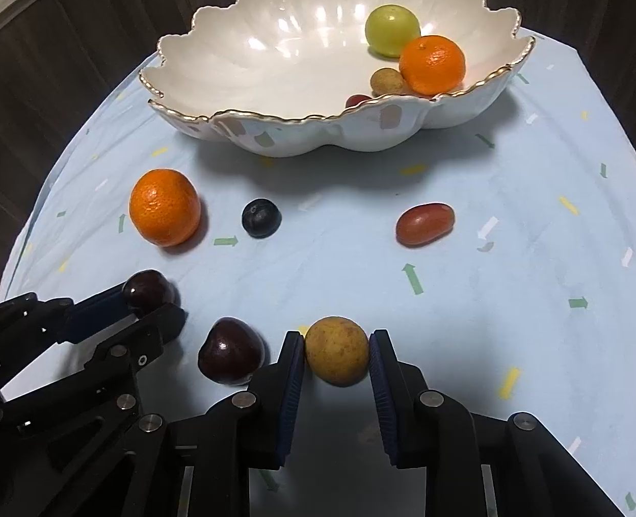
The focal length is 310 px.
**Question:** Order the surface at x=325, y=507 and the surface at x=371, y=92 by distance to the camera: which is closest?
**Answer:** surface at x=325, y=507

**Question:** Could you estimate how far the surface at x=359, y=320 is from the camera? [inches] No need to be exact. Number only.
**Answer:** 5

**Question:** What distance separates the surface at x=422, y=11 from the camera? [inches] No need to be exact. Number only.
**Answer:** 9

